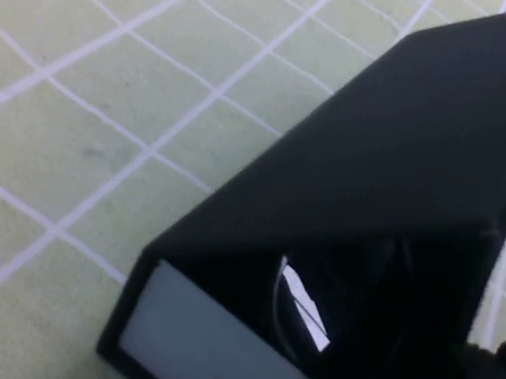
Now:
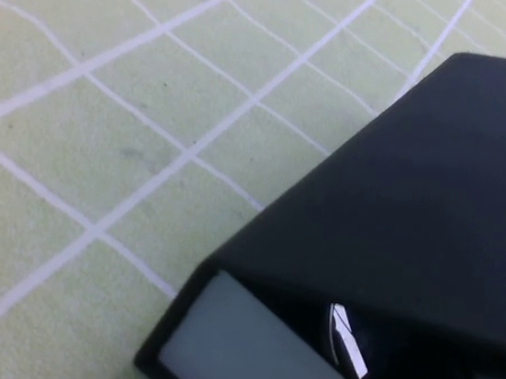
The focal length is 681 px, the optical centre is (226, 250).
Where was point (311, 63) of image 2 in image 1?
[277, 54]
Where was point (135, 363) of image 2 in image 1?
[97, 352]
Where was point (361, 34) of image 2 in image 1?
[329, 21]
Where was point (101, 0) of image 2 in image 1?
[63, 4]
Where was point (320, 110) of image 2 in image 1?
[284, 99]
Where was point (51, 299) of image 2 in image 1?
[13, 296]
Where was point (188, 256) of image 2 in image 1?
hidden
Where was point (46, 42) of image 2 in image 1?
[9, 49]
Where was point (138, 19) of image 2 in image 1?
[101, 20]
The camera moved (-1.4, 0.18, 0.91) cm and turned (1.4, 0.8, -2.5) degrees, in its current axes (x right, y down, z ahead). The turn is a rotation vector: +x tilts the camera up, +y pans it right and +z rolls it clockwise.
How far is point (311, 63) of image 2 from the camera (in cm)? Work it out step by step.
Match in image 1: (277, 54)
Lens distortion: small
With the camera's turn undone = (277, 54) rotated by (-1.4, -0.8, 2.5) degrees = (275, 74)
Shift in x = 275 − 311 = -36 px
Pixels from centre = 275 − 226 = 49 px
Depth = (focal length × move right − pixels from centre × move ahead) / shift = (681 × (-1.4) − 49 × 0.91) / (-36) = (-953.4 − 44.59) / (-36) = -997.99 / (-36) = 27.7 cm
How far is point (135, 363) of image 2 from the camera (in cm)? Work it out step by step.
Match in image 1: (97, 352)
Lens distortion: small
With the camera's turn undone = (97, 352) rotated by (-1.4, -0.8, 2.5) degrees = (82, 363)
Shift in x = 82 − 135 = -53 px
Pixels from centre = 82 − 226 = -144 px
Depth = (focal length × move right − pixels from centre × move ahead) / shift = (681 × (-1.4) − (-144) × 0.91) / (-53) = (-953.4 − (-131.04)) / (-53) = -822.36 / (-53) = 15.5 cm
